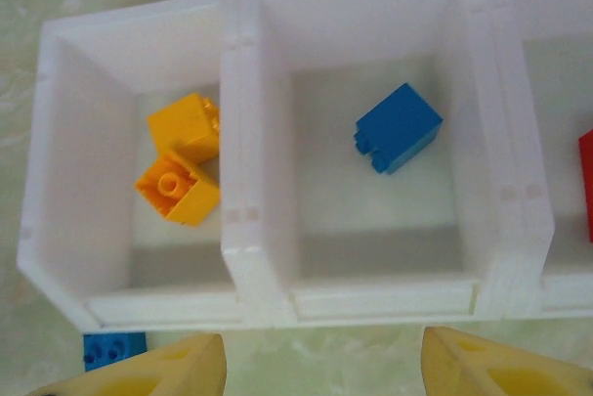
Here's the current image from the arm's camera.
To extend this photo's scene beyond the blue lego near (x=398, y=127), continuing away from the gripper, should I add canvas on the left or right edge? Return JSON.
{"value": "right"}

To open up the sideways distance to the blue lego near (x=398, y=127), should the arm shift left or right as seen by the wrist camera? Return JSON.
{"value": "left"}

